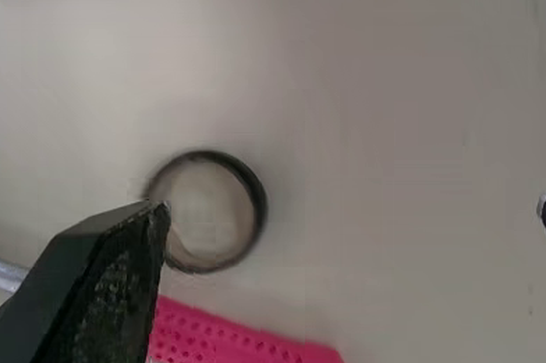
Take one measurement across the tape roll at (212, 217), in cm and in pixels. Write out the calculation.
Physical size ≈ 3.9 cm
Opposite edges: (190, 152), (229, 265)
Size in the image = √((229 − 190)² + (265 − 152)²) = 120 px
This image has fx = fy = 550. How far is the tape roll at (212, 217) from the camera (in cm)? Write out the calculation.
Distance from the camera = focal length × physical size ÷ size in the image = 550 × 3.9 ÷ 120 = 17.9 cm
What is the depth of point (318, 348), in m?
0.173
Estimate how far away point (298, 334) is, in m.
0.187
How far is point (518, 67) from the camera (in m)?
0.177
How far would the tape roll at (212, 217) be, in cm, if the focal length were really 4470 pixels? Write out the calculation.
Distance from the camera = focal length × physical size ÷ size in the image = 4470 × 3.9 ÷ 120 = 145.3 cm
